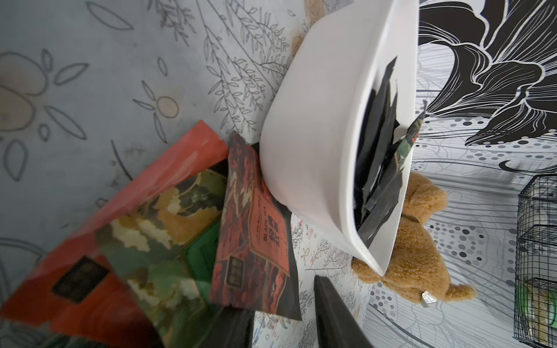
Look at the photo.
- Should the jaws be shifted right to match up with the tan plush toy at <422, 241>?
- yes
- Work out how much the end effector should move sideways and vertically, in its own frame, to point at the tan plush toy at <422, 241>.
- right: 25.3 cm, down: 17.0 cm
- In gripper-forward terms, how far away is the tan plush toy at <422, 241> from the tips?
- 20.3 cm
